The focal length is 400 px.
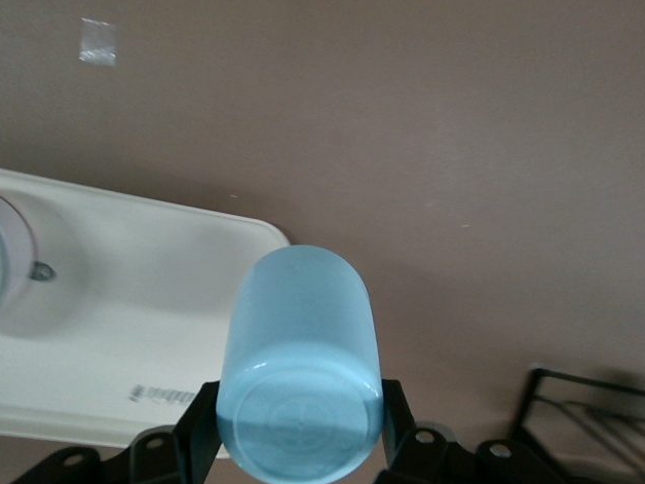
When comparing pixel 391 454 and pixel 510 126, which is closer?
pixel 391 454

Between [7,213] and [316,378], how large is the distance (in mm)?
282

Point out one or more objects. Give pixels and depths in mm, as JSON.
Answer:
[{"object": "tray", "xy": [150, 337], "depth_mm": 337}, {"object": "rack", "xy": [586, 419], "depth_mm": 389}, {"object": "blue cup", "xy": [300, 367], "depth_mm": 126}]

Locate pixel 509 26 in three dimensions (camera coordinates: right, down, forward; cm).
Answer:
(15.0, -17.3, 31.6)

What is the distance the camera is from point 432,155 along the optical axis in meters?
0.330

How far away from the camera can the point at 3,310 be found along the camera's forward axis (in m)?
0.324

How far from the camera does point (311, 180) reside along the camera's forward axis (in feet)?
1.070

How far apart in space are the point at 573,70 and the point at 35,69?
0.421 meters

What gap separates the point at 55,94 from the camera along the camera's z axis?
29.9 centimetres

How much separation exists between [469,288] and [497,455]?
26.9 cm

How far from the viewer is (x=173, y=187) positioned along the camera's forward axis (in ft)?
1.045

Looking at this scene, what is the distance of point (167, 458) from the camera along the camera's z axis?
0.345ft

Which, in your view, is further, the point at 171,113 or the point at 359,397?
the point at 171,113

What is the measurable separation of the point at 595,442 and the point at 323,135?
0.407 meters

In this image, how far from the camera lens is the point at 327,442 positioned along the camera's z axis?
0.131m

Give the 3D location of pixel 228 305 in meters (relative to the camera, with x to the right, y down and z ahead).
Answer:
(-0.080, 0.054, 0.338)

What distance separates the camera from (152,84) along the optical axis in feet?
0.996

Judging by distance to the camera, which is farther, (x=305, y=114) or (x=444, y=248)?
(x=444, y=248)
